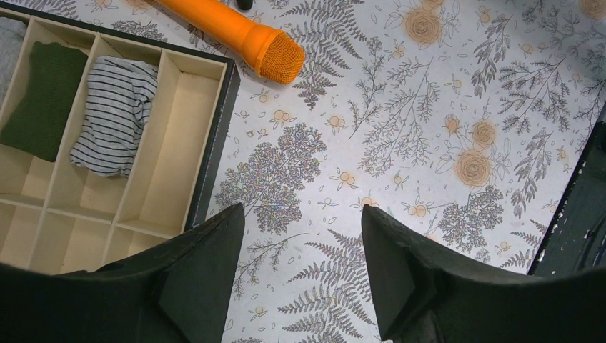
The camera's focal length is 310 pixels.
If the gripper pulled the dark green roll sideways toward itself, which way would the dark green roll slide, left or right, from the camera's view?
right
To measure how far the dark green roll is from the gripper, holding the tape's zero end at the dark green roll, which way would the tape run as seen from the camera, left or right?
right
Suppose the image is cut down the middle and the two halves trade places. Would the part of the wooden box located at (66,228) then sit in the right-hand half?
yes
